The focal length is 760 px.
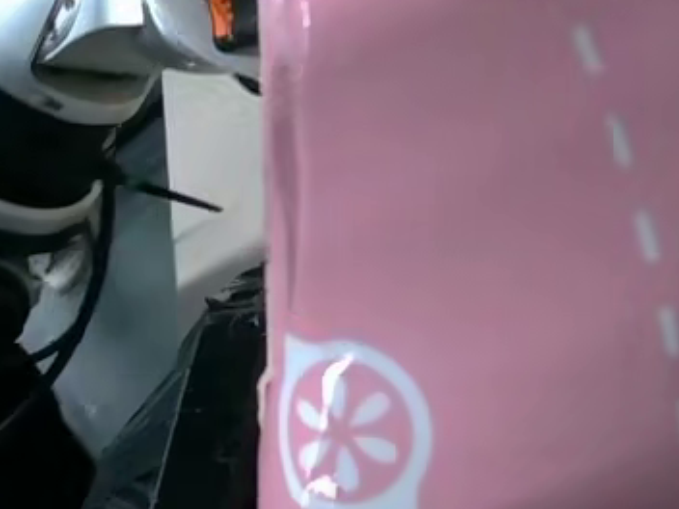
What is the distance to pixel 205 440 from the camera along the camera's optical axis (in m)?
0.065

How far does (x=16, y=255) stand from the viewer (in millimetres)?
297

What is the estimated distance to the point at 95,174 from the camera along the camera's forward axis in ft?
0.941

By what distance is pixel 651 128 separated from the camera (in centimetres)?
5.7

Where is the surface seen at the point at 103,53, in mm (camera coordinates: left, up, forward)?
(70, 60, 225)

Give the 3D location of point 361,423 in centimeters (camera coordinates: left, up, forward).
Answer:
(-0.2, -1.3, 5.8)

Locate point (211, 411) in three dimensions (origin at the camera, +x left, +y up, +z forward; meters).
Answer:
(0.011, -0.014, 0.067)

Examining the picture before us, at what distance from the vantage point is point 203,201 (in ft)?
1.172

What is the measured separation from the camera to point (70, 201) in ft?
0.952

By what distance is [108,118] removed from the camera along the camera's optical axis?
259 millimetres

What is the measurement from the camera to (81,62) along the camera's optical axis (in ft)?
0.757

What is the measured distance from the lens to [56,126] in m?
0.256
